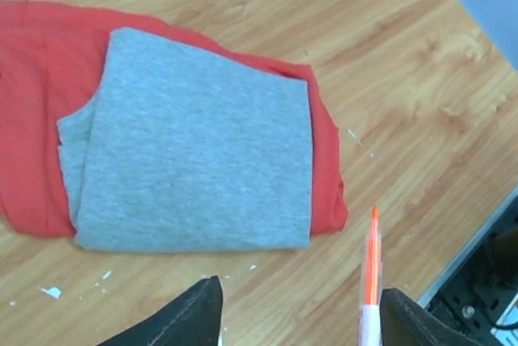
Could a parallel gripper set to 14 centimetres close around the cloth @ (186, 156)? no
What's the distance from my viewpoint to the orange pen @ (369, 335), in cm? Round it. 20 centimetres, roughly.
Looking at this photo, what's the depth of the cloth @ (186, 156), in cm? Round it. That's 40 centimetres.
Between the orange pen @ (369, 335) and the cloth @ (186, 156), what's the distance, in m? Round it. 0.25 metres
